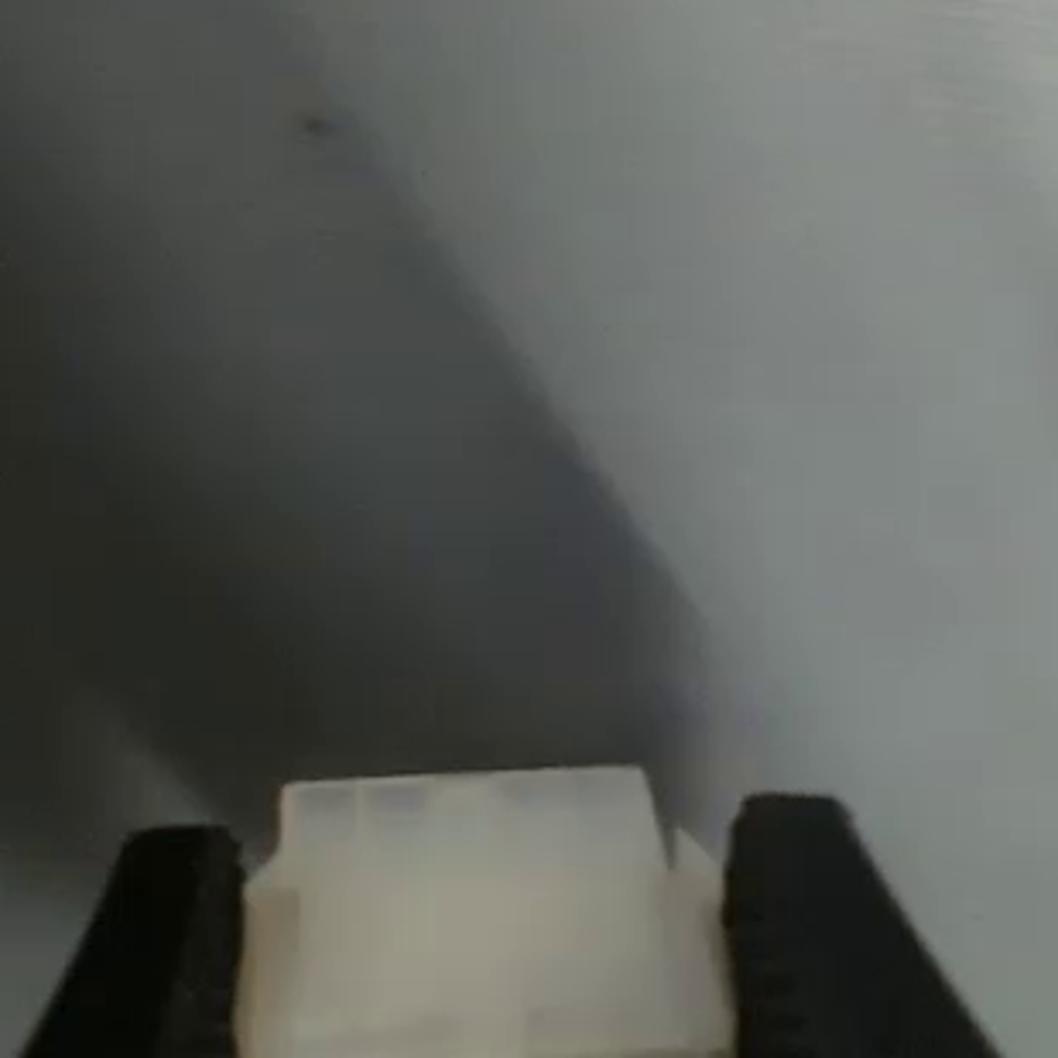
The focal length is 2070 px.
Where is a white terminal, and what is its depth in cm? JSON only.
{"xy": [484, 1001], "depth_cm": 11.1}
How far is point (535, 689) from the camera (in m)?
0.135
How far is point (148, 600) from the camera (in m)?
0.132
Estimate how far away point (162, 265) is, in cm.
12.3
